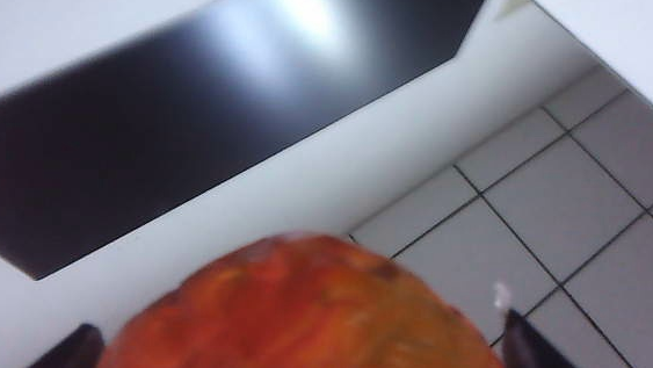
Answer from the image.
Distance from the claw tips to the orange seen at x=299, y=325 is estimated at 2.4 cm.
